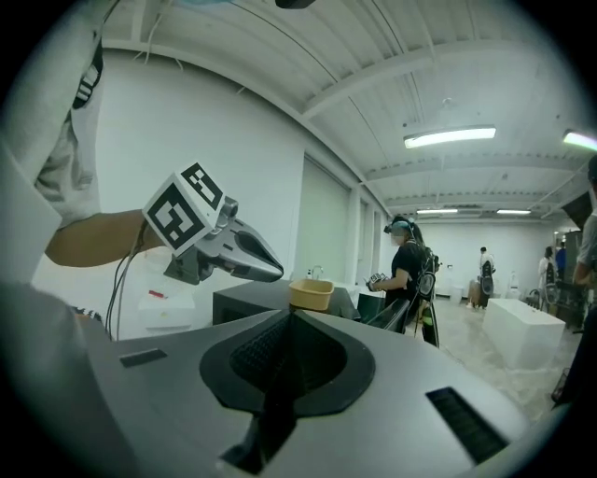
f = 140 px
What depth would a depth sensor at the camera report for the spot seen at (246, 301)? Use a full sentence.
From where the picture was taken, the spot seen at (246, 301) is about 30.7 centimetres away.
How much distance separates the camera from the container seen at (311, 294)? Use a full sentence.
Looking through the camera, the container seen at (311, 294) is about 31.4 centimetres away.
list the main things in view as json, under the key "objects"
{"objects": ["gripper", "cube with black and white markers", "yellow tub", "people", "ceiling lights", "white box-shaped table", "cables"]}
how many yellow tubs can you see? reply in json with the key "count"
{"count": 1}
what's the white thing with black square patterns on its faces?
it's a marker cube attached to a handheld gripper.
